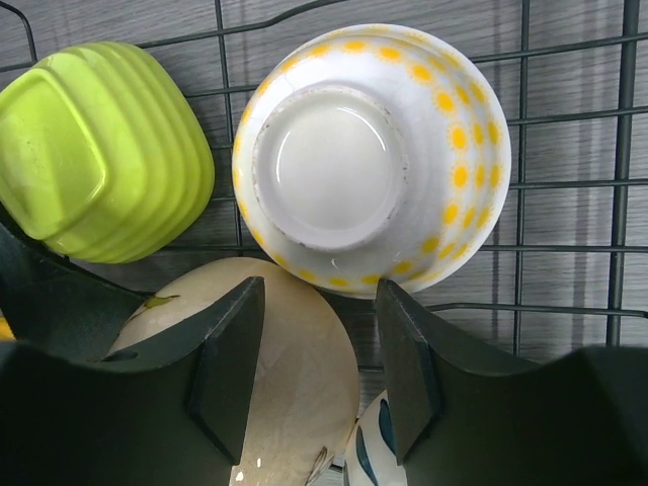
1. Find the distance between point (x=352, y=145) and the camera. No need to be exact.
13 cm
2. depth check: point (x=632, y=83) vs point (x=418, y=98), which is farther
Point (x=632, y=83)
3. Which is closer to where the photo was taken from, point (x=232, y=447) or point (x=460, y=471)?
Point (x=460, y=471)
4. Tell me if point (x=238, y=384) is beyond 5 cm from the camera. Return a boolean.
True
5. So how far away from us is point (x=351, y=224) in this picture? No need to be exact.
13 cm
